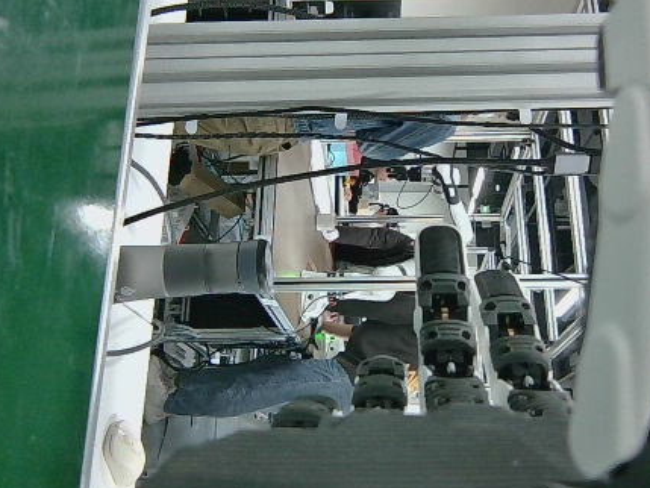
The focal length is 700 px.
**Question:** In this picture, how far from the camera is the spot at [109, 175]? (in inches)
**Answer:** 12.0 inches

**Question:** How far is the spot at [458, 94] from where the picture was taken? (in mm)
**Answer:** 474 millimetres

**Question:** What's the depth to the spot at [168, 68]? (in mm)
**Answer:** 494 millimetres

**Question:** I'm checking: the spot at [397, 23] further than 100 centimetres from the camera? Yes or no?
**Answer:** No

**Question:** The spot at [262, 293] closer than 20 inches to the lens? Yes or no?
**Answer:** No

